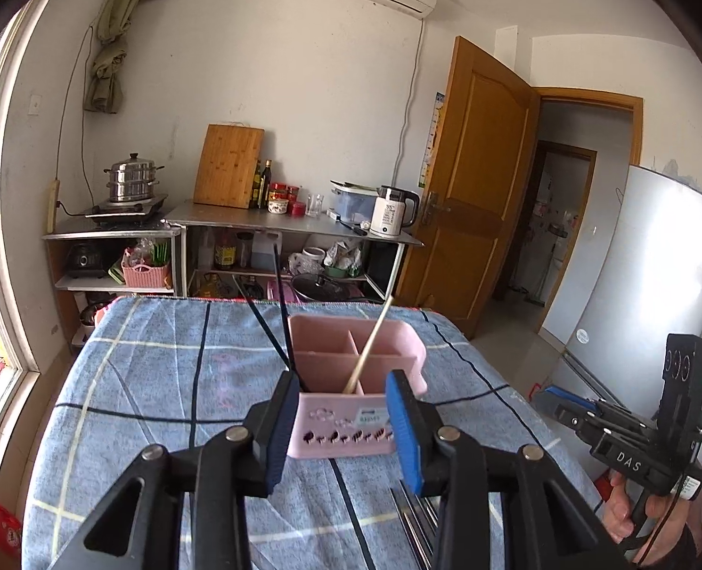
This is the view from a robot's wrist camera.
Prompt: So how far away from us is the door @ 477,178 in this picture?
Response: 4.9 feet

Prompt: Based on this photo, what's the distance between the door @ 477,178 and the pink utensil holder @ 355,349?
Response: 5.1 feet

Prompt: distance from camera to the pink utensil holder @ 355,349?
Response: 1.0 feet

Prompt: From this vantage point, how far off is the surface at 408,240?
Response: 4.6 feet

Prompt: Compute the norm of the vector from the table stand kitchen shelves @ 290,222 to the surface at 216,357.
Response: 3.2 feet

